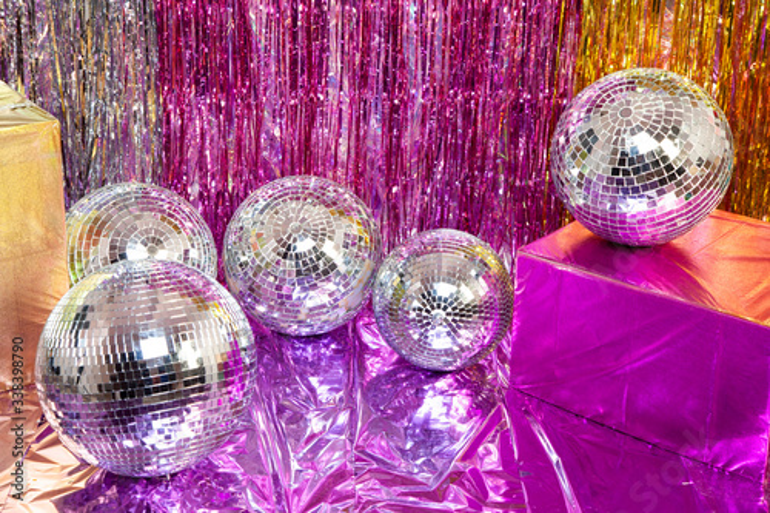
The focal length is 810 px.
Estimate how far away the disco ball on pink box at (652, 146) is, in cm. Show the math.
Edge pixels: (549, 157), (733, 157)
True size: about 30.8 cm
Apparent size = 733 - 549 = 184 px
Distance from the camera = focal length * true size / apparent size = 810 * 30.8 / 184 = 135.6 cm
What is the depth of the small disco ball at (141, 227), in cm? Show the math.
Edge pixels: (66, 238), (211, 232)
True size: about 28.0 cm
Apparent size = sqrt((211 - 66)^2 + (238 - 232)^2) = 145 px
Distance from the camera = focal length * true size / apparent size = 810 * 28.0 / 145 = 156.4 cm
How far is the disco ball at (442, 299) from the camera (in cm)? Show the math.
Edge pixels: (442, 228), (442, 372)
True size: about 26.2 cm
Apparent size = 372 - 228 = 144 px
Distance from the camera = focal length * true size / apparent size = 810 * 26.2 / 144 = 147.4 cm
